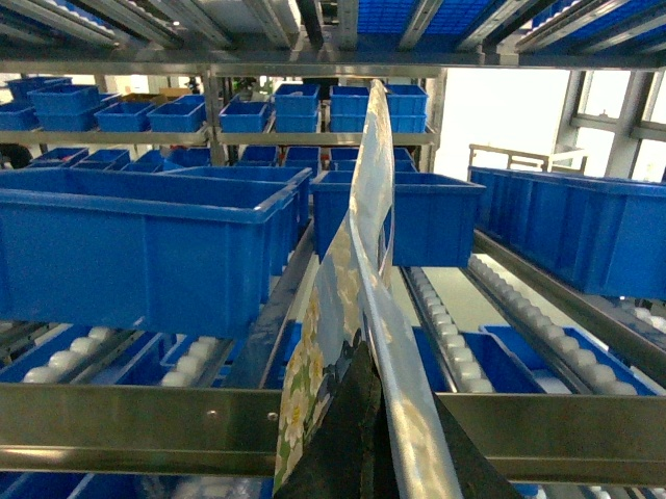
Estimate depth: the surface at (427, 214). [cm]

approx. 80.2 centimetres

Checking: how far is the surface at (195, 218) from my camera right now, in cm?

approx. 48.7 centimetres

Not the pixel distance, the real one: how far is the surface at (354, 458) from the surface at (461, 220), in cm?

approx. 78.4 centimetres

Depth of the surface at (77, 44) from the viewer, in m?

approx. 1.150 metres

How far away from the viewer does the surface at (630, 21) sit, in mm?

approx. 880 millimetres

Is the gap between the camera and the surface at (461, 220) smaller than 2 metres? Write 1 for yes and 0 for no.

1

